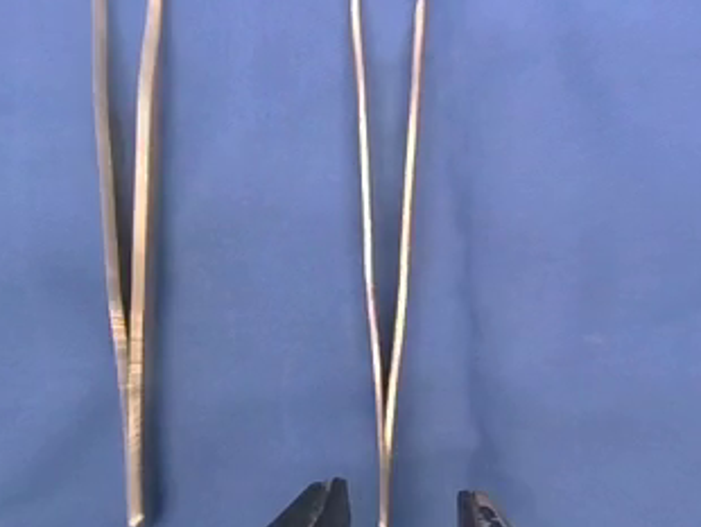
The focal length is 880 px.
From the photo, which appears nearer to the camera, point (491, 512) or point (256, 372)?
point (491, 512)

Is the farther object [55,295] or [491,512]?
[55,295]

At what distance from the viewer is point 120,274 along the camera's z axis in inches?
7.05

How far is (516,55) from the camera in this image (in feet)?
0.583

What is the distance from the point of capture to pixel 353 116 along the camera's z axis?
0.585 ft

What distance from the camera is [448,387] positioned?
17.6 centimetres

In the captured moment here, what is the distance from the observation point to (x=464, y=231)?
17.7 centimetres

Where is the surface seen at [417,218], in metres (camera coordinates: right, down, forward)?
(0.014, -0.009, 0.177)

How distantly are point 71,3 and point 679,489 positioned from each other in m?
0.154

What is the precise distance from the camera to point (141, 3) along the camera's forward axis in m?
0.180

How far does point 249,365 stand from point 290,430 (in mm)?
15

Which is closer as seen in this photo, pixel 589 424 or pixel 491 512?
pixel 491 512

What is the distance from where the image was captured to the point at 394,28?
17.9 centimetres

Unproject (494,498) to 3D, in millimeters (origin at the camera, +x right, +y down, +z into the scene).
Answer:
(29, 48, 175)

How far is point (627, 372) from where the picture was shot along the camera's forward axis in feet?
0.573

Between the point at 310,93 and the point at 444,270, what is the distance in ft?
0.142

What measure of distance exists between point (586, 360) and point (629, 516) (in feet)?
0.112

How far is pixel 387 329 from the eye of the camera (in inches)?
6.96

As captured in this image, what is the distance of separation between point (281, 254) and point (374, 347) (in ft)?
0.085

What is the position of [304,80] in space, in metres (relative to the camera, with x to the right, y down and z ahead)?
(-0.009, -0.035, 0.179)
